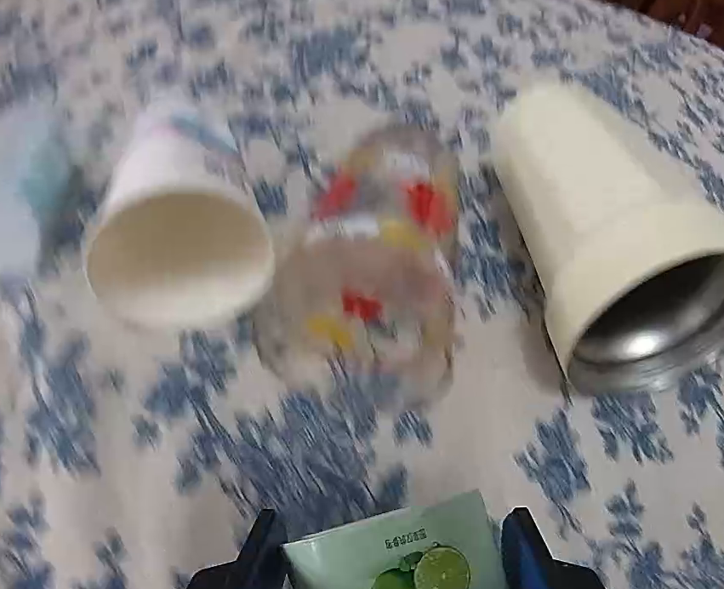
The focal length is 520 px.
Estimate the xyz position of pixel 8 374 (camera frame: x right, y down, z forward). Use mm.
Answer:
(-151, 27, 184)

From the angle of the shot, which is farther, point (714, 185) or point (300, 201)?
point (714, 185)

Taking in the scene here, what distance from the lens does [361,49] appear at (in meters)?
0.362

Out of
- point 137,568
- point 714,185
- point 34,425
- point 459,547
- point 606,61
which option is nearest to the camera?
point 459,547

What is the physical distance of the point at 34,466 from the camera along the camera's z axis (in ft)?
0.535

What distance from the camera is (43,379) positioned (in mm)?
185

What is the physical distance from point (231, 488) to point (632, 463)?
158 millimetres

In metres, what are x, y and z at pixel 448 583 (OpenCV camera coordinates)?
(0.017, 0.056, 0.090)

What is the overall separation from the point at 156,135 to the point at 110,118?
137mm

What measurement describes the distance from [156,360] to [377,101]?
21.0 centimetres

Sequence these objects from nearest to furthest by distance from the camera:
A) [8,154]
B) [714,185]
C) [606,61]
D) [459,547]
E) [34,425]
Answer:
[459,547], [34,425], [8,154], [714,185], [606,61]

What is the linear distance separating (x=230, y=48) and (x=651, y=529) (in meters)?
0.394

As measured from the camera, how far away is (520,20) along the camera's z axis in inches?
17.70

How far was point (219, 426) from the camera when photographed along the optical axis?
181mm

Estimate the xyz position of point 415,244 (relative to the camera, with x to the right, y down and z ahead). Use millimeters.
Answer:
(17, -16, 163)

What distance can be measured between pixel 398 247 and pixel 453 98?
0.703 feet

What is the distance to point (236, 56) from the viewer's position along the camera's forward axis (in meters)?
0.344

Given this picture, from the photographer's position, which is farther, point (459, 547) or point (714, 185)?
point (714, 185)

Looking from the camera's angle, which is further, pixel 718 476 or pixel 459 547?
pixel 718 476

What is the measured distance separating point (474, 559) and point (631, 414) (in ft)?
0.459

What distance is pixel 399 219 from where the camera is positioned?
168 millimetres

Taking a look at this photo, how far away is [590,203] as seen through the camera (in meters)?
0.175

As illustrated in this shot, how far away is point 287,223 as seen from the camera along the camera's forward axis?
0.246 meters
